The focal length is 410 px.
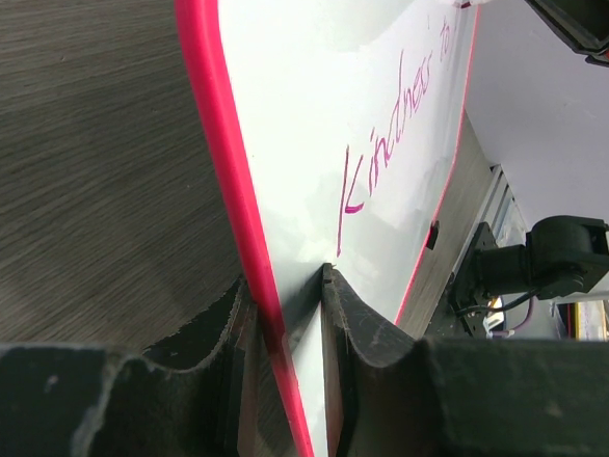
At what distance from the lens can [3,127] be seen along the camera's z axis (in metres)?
0.188

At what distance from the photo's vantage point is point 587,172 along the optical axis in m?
0.705

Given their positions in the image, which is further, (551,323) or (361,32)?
(551,323)

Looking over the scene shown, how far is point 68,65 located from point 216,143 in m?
0.183

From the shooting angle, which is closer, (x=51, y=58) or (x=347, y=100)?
(x=347, y=100)

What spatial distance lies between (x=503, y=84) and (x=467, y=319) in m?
0.430

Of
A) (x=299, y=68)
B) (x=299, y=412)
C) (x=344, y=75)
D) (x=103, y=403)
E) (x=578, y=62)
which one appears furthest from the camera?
(x=578, y=62)

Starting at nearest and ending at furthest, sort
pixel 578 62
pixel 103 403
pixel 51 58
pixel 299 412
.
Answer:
pixel 103 403 < pixel 299 412 < pixel 51 58 < pixel 578 62

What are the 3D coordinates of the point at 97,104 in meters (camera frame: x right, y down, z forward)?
(-0.116, -0.069, 0.224)

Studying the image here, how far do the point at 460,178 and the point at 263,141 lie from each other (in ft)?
1.941

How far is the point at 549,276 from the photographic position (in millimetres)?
482

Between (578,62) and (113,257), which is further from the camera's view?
(578,62)

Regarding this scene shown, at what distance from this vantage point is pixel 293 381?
152mm

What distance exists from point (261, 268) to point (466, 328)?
461 mm

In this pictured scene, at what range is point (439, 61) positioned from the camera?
10.92 inches

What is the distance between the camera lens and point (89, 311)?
0.198 metres

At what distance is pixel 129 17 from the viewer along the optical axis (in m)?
0.253

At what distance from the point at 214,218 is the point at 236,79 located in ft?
0.624

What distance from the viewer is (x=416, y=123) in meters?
0.252

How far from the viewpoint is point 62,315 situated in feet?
0.620

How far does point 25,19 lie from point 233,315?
210 mm

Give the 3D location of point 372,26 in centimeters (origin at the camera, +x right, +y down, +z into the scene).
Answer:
(2.5, -7.5, 15.1)

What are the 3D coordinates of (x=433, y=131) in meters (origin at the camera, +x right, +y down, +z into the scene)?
(0.100, -0.075, 0.317)
